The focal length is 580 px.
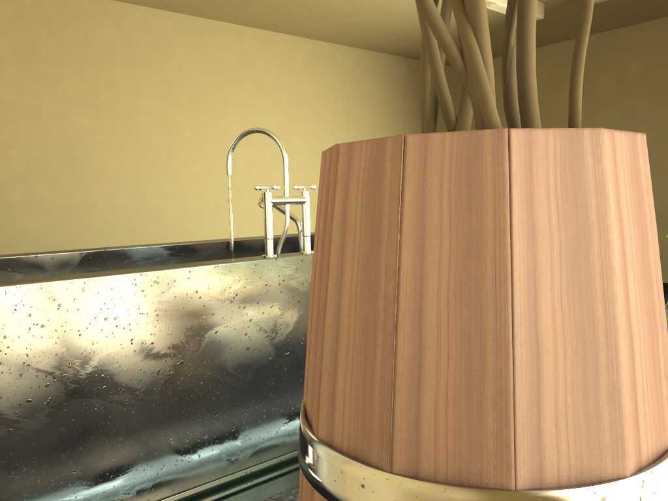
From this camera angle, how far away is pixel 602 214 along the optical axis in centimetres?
26

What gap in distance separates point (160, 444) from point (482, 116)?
172 cm

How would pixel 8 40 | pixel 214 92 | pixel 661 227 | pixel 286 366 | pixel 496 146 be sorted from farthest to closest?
pixel 661 227, pixel 214 92, pixel 8 40, pixel 286 366, pixel 496 146

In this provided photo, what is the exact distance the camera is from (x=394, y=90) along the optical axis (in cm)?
704

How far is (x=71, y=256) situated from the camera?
2481 mm

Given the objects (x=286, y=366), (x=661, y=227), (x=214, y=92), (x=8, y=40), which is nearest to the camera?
(x=286, y=366)

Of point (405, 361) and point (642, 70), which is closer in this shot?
point (405, 361)

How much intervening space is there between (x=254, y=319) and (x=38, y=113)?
11.7ft

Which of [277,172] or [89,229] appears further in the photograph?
[277,172]

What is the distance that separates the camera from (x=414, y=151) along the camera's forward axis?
0.27 metres

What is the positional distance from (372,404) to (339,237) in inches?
3.3

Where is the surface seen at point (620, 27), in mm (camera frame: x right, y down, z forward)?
(3003, -2246, 6072)

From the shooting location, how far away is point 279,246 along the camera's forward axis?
2.09 metres

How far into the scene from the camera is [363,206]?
0.95 feet

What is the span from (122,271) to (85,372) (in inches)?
11.7

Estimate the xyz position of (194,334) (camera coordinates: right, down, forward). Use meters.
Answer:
(-0.44, 0.29, 1.80)

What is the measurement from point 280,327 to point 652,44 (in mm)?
5634

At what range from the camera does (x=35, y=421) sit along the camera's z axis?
1.52 meters

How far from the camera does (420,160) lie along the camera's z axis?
27 centimetres

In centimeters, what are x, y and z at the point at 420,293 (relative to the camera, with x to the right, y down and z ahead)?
(4, 2, 27)

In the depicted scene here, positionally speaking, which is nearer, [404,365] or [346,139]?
[404,365]

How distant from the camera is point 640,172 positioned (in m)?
0.29

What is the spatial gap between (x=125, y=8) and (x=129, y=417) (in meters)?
4.28
